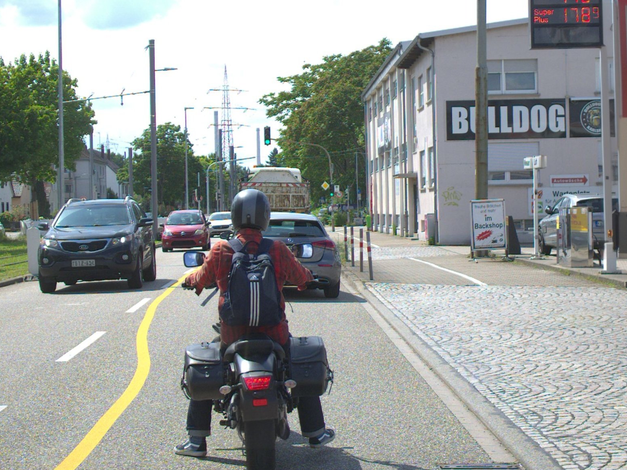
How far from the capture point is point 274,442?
727 cm

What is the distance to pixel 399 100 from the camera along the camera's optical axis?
236ft

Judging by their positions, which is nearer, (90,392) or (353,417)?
(353,417)

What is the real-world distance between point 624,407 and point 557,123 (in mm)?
39932

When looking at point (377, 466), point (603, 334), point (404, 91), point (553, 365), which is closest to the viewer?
point (377, 466)

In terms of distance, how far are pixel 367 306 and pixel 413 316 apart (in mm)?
2216

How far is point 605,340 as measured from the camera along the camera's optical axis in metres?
14.7

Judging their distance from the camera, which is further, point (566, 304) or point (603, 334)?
point (566, 304)

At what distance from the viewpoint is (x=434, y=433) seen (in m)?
9.51

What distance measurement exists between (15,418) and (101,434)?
999mm

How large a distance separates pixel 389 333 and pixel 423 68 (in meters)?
42.2

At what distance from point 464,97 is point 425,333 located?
33.5 m

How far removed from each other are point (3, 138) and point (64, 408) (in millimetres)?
65236

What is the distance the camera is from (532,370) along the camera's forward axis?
12517 mm

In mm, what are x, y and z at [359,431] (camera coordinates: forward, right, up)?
(9555, 318, -1353)

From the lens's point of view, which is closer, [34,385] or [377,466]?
[377,466]

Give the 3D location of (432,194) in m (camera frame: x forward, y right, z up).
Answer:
(55.82, 4.79, 1.63)

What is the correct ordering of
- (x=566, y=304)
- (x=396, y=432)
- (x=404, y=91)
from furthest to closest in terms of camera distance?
(x=404, y=91) > (x=566, y=304) > (x=396, y=432)

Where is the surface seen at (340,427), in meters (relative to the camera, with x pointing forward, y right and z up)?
(9.72, 0.19, -1.35)

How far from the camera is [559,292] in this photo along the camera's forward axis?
73.0 feet

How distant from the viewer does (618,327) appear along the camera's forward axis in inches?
641

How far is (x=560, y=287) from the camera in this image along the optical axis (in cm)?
2320

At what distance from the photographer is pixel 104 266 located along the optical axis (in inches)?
1002
